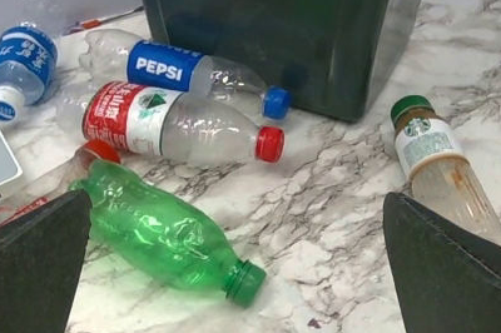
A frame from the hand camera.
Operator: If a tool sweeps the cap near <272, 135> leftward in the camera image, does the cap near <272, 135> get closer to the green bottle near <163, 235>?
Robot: yes
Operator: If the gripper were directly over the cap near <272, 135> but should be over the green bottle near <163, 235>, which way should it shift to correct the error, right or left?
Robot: left
